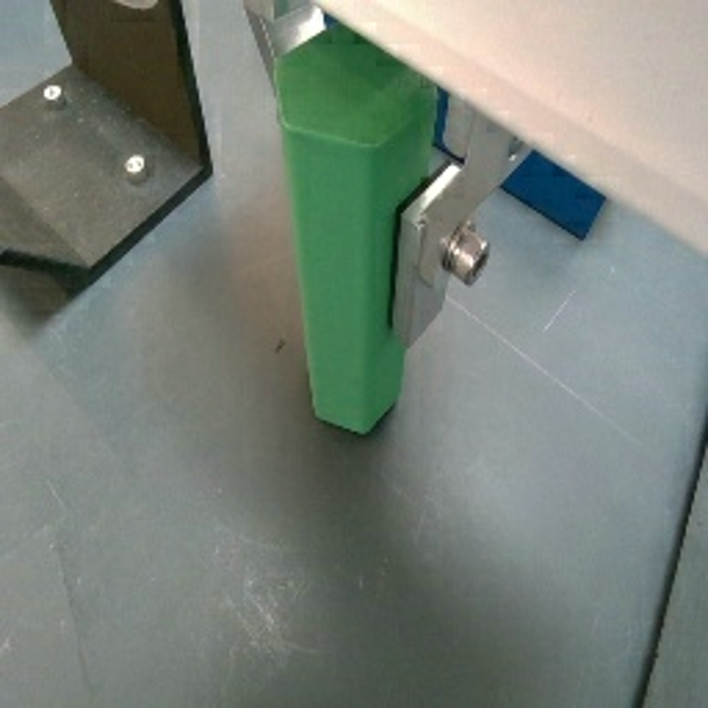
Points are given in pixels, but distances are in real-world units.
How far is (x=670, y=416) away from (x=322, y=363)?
15.4 centimetres

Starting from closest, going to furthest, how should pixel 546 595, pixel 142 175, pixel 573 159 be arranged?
pixel 573 159 → pixel 546 595 → pixel 142 175

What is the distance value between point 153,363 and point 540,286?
18.5cm

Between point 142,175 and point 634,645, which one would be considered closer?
point 634,645

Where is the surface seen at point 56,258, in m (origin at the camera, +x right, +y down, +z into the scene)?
(-0.125, -0.031, 0.185)

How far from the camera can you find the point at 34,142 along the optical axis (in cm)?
23.5

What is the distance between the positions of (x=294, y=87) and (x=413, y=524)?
4.69 inches

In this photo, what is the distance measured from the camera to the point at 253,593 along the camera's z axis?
0.493ft

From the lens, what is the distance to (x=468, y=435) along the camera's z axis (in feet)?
0.586

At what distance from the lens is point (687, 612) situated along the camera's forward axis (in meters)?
0.142

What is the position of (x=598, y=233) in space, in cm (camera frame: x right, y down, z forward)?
(13.7, -4.9, 23.1)

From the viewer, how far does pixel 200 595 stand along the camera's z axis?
149 millimetres

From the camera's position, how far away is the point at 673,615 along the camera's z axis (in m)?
0.143

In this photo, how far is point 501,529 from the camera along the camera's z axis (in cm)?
16.3

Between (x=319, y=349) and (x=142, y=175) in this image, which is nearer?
(x=319, y=349)

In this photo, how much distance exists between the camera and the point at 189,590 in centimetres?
15.0

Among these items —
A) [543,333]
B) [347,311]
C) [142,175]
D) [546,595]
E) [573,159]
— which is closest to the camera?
[573,159]

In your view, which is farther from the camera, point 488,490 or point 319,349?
point 488,490

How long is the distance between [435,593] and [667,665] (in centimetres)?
7.3

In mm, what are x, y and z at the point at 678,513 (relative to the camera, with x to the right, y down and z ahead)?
(131, 47, 168)

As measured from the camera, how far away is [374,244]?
0.381 feet

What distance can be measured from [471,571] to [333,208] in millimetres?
110

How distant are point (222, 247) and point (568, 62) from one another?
18.1cm
